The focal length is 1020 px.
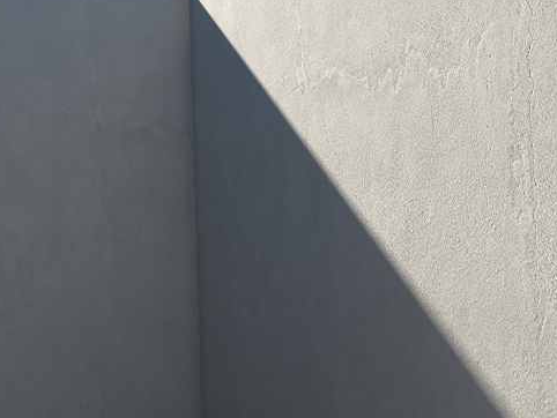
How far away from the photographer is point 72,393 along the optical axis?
545 cm

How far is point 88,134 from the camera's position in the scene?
5.59 m

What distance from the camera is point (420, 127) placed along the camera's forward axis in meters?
3.92

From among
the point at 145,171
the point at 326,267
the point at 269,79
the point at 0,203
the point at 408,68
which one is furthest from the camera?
the point at 145,171

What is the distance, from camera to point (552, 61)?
331 cm

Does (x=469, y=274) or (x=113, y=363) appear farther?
(x=113, y=363)

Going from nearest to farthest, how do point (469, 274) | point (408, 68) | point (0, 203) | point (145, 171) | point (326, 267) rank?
point (469, 274) < point (408, 68) < point (326, 267) < point (0, 203) < point (145, 171)

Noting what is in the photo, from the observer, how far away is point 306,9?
4692 millimetres

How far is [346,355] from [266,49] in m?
1.59

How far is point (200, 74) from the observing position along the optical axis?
5775 millimetres

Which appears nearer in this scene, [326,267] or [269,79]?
[326,267]

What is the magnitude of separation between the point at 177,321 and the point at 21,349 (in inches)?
35.9

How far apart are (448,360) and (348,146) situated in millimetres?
1069

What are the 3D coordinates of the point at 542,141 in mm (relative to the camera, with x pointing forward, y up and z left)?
(3346, 207, -818)

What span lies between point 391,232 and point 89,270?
208cm

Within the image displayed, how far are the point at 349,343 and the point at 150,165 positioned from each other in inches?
74.9

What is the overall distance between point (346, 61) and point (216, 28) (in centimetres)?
138

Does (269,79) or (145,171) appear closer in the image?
(269,79)

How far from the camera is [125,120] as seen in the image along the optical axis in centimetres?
569

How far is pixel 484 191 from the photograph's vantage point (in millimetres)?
3591

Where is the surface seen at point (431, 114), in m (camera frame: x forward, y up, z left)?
(3.86, 0.34, -0.55)

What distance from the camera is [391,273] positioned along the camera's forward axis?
4.09 meters

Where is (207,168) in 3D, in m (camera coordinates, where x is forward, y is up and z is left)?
(5.70, 0.23, 0.40)
